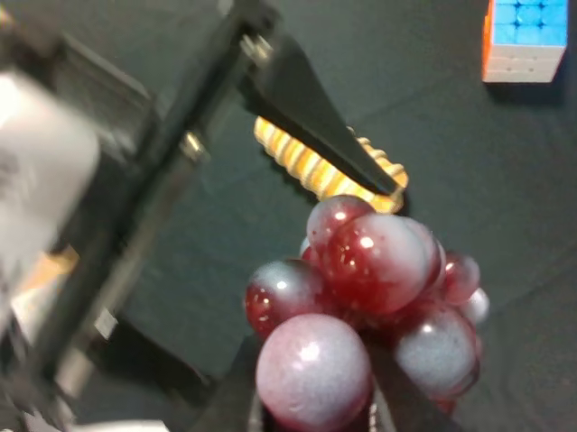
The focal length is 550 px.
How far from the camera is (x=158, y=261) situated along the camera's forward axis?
48.4 cm

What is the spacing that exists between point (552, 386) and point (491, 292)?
0.081 metres

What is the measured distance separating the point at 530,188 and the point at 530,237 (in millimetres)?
44

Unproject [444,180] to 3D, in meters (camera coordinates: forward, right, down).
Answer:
(0.471, 0.133, -0.030)

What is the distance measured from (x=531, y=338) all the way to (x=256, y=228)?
9.33 inches

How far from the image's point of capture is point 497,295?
44.6 cm

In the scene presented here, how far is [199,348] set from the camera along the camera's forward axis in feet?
1.513

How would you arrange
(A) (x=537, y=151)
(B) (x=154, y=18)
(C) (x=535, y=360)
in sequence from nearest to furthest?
(C) (x=535, y=360) → (A) (x=537, y=151) → (B) (x=154, y=18)

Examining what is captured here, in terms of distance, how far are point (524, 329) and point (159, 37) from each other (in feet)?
1.389

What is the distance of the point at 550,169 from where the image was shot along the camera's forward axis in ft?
1.542

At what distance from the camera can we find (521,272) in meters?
0.448

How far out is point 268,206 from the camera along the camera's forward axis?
0.479 meters

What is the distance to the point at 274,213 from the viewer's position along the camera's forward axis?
477mm

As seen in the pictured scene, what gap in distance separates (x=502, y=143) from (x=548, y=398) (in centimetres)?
20.8

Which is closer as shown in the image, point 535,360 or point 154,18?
point 535,360

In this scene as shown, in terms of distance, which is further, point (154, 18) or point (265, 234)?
point (154, 18)

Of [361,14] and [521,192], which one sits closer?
[521,192]

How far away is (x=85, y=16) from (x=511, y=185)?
1.445 feet

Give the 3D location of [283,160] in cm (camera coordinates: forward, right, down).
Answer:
(43.7, -0.4, -4.5)

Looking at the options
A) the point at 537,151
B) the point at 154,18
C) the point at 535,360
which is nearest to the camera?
the point at 535,360

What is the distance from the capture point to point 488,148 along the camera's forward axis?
476 mm

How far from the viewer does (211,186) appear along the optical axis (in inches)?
19.28

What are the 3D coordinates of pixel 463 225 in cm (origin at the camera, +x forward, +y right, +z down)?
(46.7, 14.8, 0.8)
